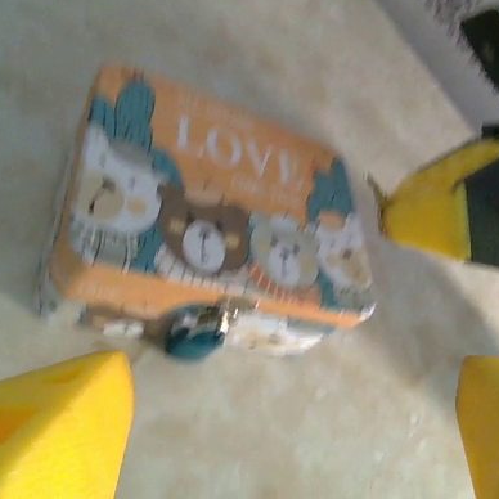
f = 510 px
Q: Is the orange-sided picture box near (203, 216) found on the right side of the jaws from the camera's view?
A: no
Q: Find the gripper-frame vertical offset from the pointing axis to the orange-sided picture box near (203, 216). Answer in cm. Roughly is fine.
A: down 5 cm
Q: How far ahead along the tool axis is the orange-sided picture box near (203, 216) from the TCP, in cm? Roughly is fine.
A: about 16 cm
